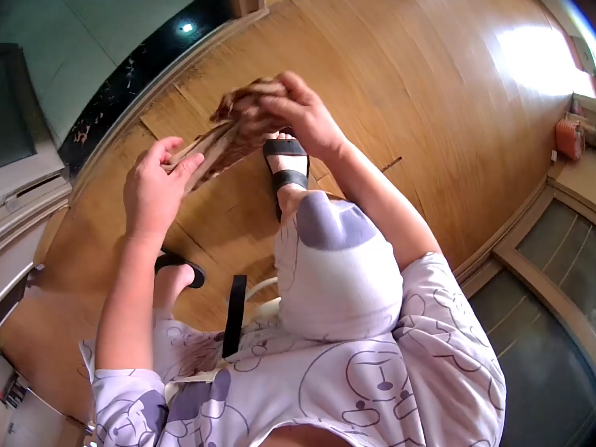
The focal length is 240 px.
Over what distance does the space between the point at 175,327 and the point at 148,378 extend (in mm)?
241

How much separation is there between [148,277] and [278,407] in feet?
0.66

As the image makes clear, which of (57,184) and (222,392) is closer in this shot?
(222,392)

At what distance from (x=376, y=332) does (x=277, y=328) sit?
8.04 inches

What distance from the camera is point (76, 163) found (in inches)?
19.58

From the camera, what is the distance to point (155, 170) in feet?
0.74

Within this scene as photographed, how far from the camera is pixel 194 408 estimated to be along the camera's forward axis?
0.20m

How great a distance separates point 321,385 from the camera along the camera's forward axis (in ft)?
0.66

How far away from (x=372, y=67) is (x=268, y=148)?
384mm

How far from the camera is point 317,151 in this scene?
290 mm

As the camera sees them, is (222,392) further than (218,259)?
No

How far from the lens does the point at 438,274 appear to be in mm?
263

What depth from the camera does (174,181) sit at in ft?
0.80

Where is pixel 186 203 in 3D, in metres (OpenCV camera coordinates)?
(-0.315, -0.061, 0.641)

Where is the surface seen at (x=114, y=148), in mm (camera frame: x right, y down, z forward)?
(-516, -228, 526)

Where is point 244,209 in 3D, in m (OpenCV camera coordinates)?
(-0.147, -0.039, 0.664)

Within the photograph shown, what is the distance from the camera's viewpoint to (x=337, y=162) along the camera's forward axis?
295 mm

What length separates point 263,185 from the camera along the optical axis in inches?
25.79

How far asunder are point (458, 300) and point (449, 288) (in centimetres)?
2.0

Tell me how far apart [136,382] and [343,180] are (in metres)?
0.37
